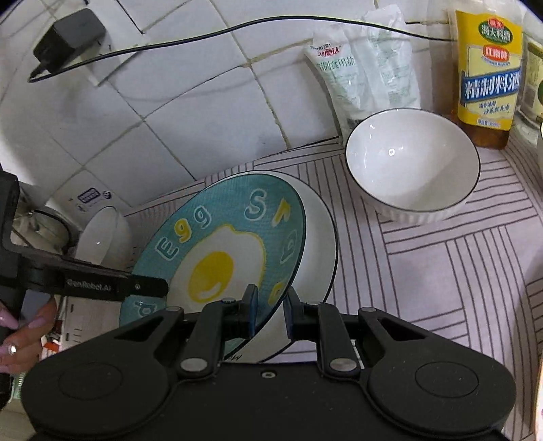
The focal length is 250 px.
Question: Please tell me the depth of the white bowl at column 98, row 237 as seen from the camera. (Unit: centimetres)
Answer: 31.5 cm.

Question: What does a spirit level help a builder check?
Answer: It helps check whether a surface is perfectly horizontal or vertical.

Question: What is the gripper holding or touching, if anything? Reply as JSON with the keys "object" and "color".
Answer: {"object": "plate", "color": "teal"}

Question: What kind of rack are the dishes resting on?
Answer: They are resting on a wire rack.

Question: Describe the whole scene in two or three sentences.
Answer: A black gripper reaches in over a kitchen-like area with dishes on a wire rack, including a teal plate with a yellow and white egg-like design and a white dish behind it. White bowls sit nearby, and a clear plastic bag and a yellow-labelled container stand at the back. A tiled wall with a dark cable running across it forms the background.

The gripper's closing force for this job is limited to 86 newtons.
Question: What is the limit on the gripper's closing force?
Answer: 86 newtons

